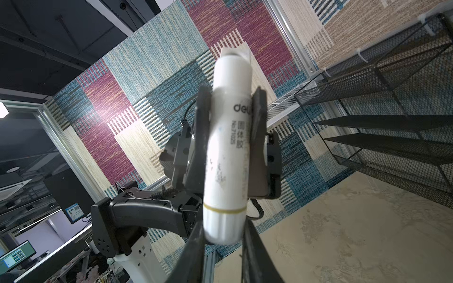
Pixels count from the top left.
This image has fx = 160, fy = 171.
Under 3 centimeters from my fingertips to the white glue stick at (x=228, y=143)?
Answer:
no
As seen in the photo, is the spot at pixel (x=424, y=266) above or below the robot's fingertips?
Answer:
below
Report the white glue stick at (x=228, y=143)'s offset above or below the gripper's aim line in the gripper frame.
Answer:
up 5.0 centimeters
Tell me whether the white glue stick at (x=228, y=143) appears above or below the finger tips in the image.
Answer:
above
